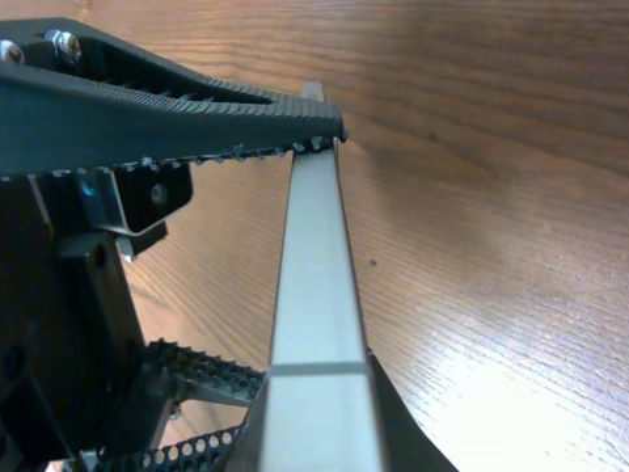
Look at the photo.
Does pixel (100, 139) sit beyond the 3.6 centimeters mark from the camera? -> yep
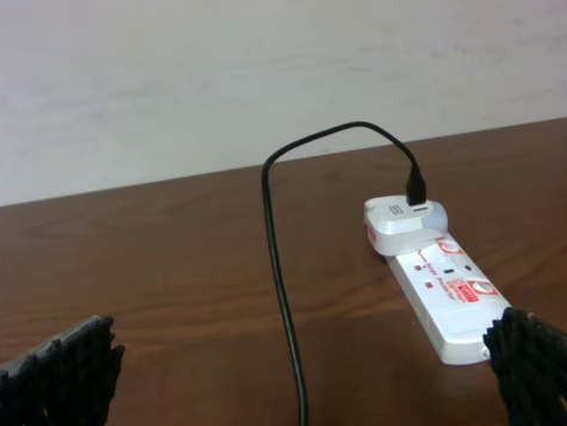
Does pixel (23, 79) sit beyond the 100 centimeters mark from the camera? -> nope
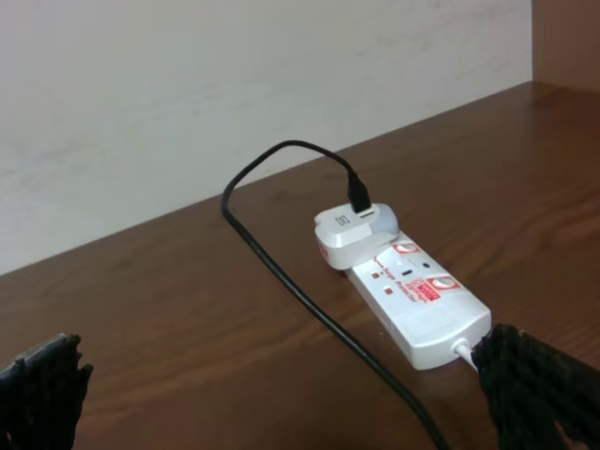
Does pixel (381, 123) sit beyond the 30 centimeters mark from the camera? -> yep
